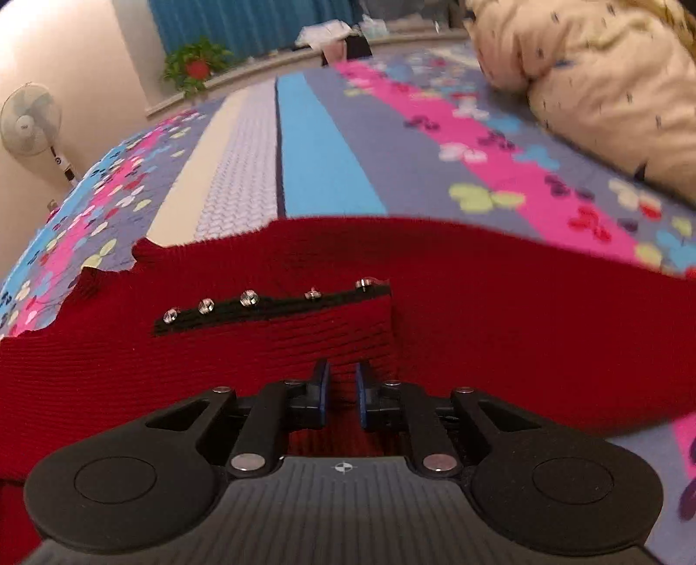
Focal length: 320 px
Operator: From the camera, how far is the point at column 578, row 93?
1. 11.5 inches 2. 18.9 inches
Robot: 1. 11.5 inches
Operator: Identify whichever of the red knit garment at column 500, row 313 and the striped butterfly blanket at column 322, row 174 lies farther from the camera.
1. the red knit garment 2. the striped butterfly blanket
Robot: 2. the striped butterfly blanket
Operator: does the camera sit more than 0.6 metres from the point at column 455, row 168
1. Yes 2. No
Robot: 2. No
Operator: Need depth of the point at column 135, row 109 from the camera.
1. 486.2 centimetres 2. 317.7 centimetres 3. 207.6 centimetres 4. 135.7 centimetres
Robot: 4. 135.7 centimetres
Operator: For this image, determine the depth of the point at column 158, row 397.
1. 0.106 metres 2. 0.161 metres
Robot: 2. 0.161 metres
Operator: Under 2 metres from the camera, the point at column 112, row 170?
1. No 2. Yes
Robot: 2. Yes
